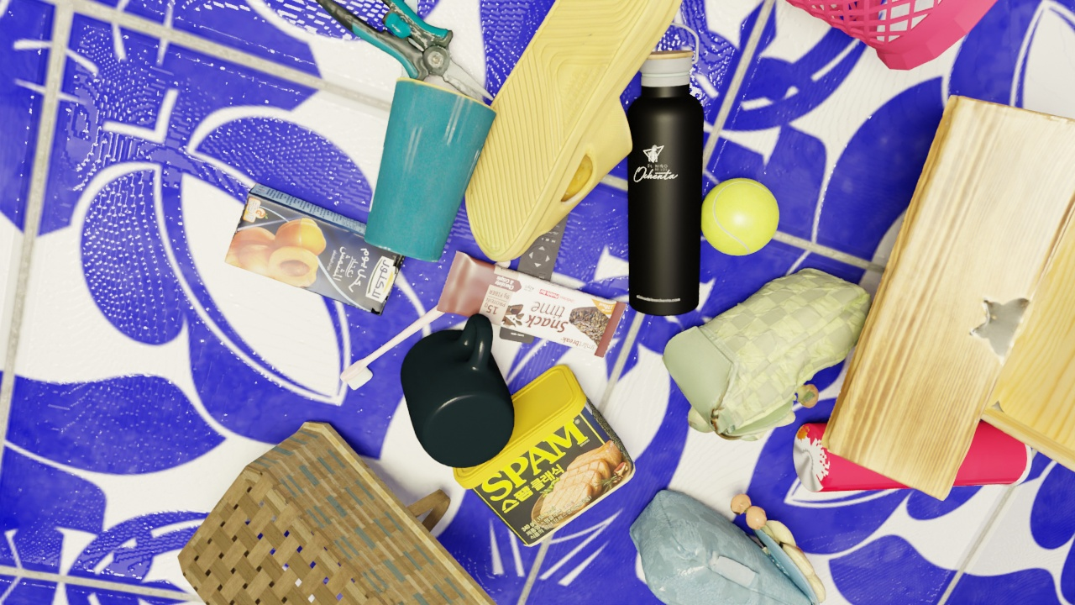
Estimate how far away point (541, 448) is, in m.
0.667
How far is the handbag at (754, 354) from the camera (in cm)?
68.9
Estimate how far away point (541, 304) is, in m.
0.657
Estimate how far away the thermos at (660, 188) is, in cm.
63.2
